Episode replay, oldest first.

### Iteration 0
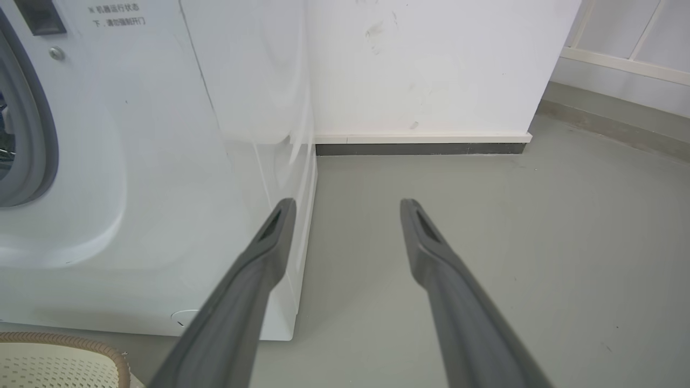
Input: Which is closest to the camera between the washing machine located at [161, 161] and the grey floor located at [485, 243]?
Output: The washing machine.
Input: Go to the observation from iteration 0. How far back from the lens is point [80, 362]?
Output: 31.2 cm.
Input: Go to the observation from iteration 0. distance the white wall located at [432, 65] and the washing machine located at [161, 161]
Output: 71.4 cm.

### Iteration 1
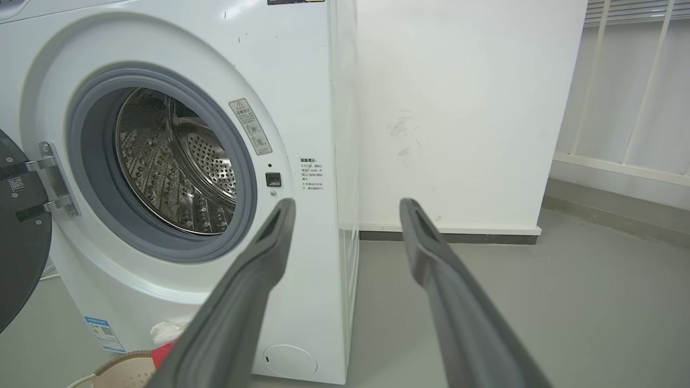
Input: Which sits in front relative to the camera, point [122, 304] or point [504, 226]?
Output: Point [122, 304].
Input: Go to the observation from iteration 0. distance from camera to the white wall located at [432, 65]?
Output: 71.8 cm.
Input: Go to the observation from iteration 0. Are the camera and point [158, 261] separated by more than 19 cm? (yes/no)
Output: Yes.
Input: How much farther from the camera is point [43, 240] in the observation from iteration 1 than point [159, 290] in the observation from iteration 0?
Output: 11.4 cm.
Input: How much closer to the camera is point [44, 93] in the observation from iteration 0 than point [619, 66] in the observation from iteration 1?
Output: 90.4 cm.
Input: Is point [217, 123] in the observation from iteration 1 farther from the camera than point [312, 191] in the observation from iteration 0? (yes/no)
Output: No.
